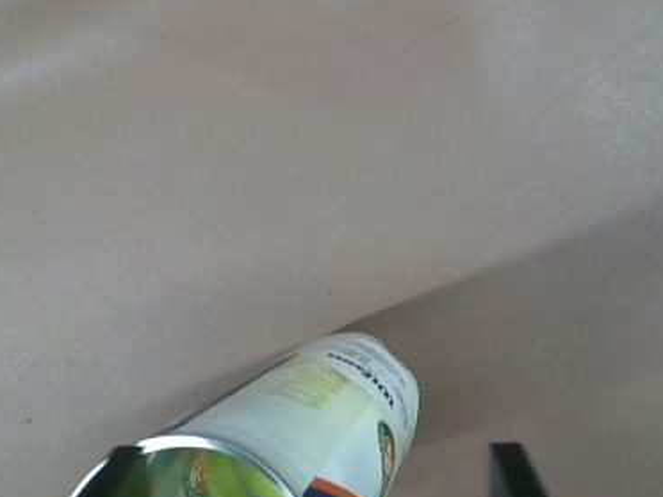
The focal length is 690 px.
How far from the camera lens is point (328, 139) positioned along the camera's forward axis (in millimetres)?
368

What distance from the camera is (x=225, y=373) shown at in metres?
0.39

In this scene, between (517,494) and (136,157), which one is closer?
(517,494)

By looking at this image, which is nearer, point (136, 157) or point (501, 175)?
point (501, 175)

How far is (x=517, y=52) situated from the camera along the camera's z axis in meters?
0.34

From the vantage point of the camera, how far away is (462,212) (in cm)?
35.8

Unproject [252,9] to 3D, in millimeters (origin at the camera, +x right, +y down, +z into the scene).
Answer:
(-43, -130, 371)

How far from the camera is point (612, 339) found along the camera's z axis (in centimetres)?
34.8

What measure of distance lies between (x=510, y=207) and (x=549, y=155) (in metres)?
0.03

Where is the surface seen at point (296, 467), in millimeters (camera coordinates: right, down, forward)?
(-9, 58, 187)

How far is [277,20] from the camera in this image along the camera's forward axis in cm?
36.9

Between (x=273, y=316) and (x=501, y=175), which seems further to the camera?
(x=273, y=316)

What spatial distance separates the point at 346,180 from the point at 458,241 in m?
0.07

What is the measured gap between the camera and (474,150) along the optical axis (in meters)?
0.35

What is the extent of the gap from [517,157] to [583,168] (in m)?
0.03

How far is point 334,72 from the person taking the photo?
0.36 metres

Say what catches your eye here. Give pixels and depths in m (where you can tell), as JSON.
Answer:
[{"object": "ball", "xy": [236, 496]}, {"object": "can", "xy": [318, 408], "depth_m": 0.226}]

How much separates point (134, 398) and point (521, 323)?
0.722 feet
